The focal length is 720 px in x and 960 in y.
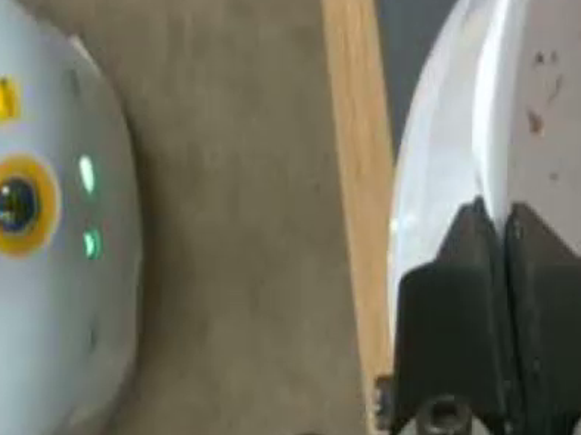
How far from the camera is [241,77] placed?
1097 mm

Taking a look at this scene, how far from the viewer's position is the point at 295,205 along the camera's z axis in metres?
1.07

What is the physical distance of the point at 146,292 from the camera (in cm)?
110.9

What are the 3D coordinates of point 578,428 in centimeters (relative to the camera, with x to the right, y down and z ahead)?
(3.8, 2.1, 8.9)

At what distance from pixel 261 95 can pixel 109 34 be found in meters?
0.24

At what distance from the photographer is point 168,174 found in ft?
3.65

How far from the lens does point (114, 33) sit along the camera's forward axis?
1.14 meters

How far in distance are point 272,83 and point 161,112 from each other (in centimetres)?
16.7

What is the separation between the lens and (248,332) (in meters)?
1.08

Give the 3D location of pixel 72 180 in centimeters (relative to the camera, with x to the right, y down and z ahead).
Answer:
(-24.6, -3.3, 90.5)

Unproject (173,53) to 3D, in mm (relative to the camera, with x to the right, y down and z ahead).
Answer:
(-168, -184, 1120)

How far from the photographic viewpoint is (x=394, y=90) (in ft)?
0.97

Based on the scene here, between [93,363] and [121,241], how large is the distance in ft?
0.39

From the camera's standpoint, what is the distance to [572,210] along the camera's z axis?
0.21 meters

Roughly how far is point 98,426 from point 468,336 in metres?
0.95

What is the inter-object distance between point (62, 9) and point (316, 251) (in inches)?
18.63

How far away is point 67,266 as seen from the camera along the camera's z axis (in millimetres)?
891

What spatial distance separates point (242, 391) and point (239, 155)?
25.7 centimetres
